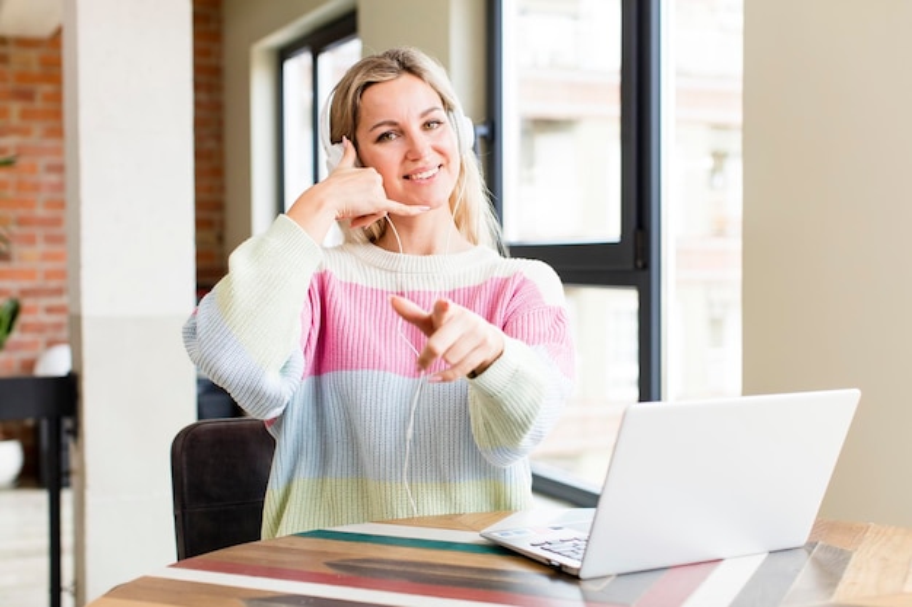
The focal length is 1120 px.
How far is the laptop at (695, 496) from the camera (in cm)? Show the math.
Edges: (482, 532), (829, 481)
True size ≈ 36.4 cm
Size in pixels = √((829 - 482)² + (532 - 481)²) = 351 px
Distance from the camera = focal length · true size / size in pixels = 1120 · 36.4 / 351 = 116.1 cm
